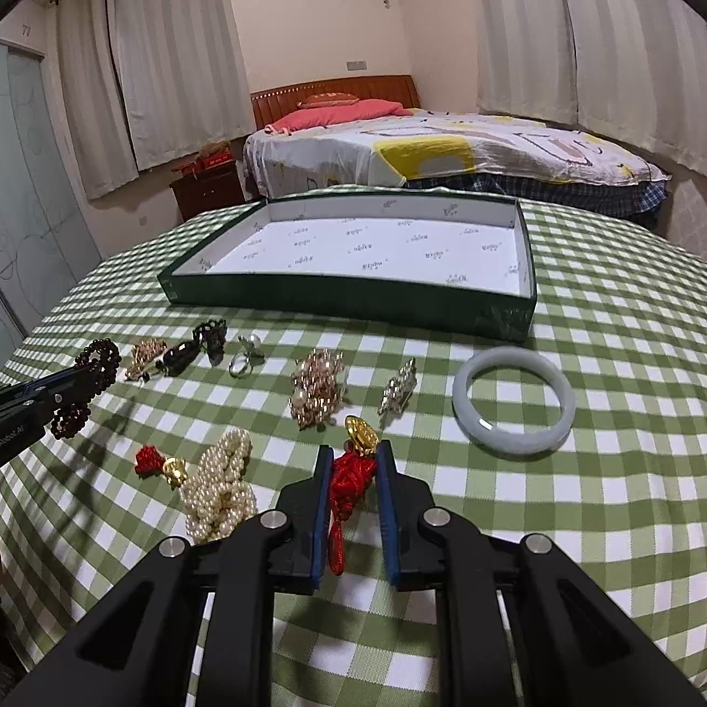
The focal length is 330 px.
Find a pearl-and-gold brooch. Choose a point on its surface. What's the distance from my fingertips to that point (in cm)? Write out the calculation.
Where the fingertips would meet: at (354, 465), depth ≈ 12.9 cm
Pearl-and-gold brooch: at (316, 391), depth ≈ 17.2 cm
Forward = object depth - fingertip depth = 17.2 - 12.9 = 4.3 cm
Right of the fingertips ≈ -1.9 cm
Down from the fingertips ≈ -2.7 cm
Total distance = sqrt(forward^2 + right^2 + down^2) = sqrt(4.3^2 + (-1.9)^2 + (-2.7)^2) = 5.4 cm
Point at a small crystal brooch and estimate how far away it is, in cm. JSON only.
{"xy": [399, 389], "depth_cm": 16.8}
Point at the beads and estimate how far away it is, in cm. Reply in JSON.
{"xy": [110, 366], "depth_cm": 18.0}
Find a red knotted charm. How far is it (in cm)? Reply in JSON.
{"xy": [344, 484], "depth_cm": 10.8}
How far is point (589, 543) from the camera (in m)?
0.101
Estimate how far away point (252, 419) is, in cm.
18.0
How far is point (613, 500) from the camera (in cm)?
11.1
